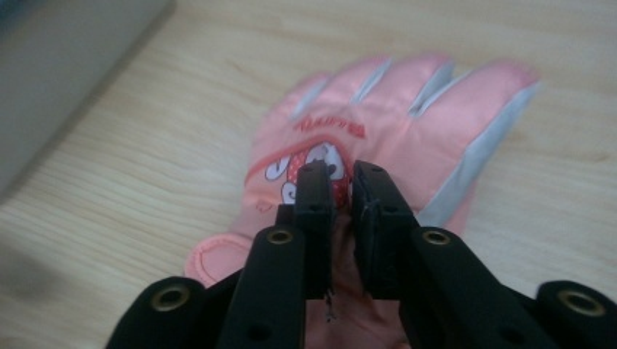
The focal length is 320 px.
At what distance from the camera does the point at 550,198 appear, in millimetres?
About 189 millimetres.

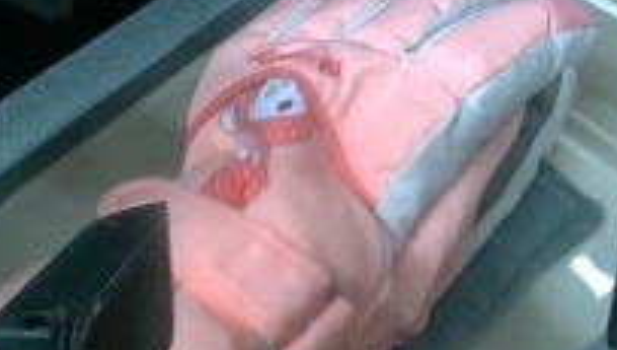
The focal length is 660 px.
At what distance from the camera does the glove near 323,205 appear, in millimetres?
About 162 millimetres.

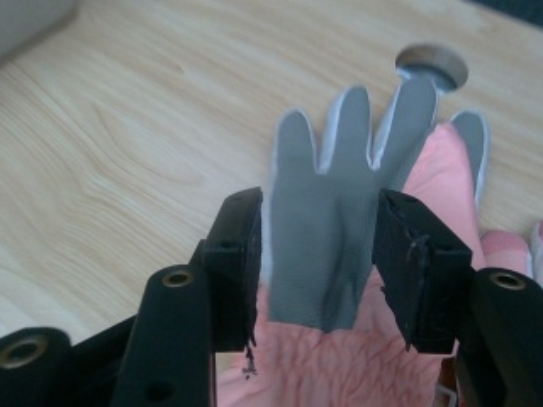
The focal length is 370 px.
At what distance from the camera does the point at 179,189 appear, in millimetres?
About 212 millimetres.

